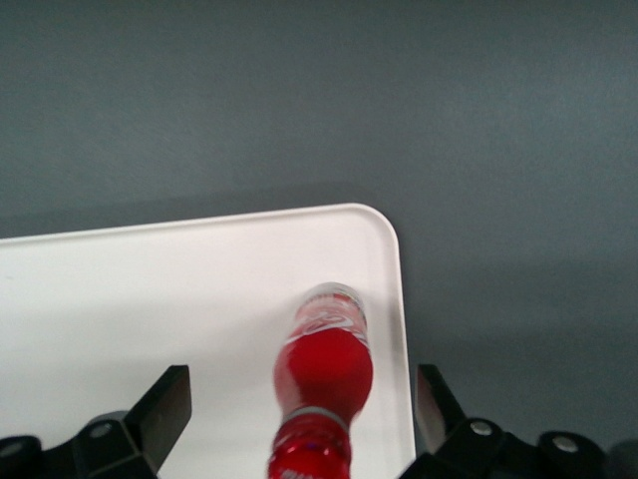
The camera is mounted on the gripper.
the pale pinkish-beige rectangular tray at (150, 299) forward distance from tips along the gripper's pointing direction - 16.5 centimeters
the pale pinkish-beige rectangular tray at (150, 299) left-right relation to gripper - left
